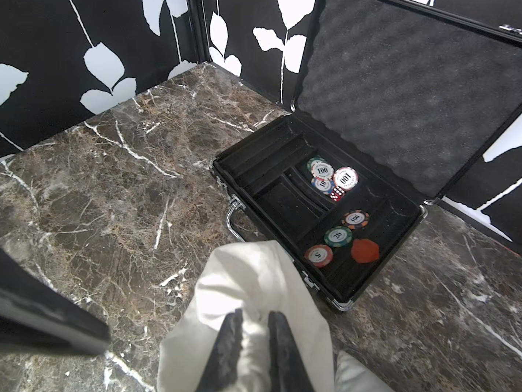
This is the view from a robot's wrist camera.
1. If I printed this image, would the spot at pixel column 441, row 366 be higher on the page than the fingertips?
No.
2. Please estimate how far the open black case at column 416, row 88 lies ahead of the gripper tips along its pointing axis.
That'd be 28.6 centimeters.
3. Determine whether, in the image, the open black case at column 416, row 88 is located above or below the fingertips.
In the image, the open black case at column 416, row 88 is above the fingertips.
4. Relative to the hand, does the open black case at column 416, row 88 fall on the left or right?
Looks like right.
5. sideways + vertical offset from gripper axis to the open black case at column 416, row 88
You'd move 21.8 centimeters right and 4.5 centimeters up.
